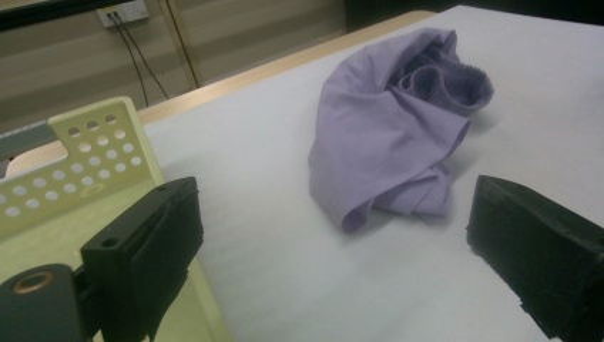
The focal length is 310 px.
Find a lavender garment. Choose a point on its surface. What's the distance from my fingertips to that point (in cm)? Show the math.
Where the fingertips would meet: at (328, 191), depth ≈ 11.4 cm
Lavender garment: at (401, 94), depth ≈ 29.4 cm
Ahead = object depth - fingertip depth = 29.4 - 11.4 = 18.0 cm
Right of the fingertips ≈ 8.4 cm
Down from the fingertips ≈ -8.0 cm
Distance = √(ahead² + right² + down²) = √(18.0² + 8.4² + (-8.0)²) = 21.4 cm
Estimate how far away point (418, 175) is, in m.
0.233
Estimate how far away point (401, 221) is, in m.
0.238
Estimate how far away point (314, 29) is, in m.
1.669
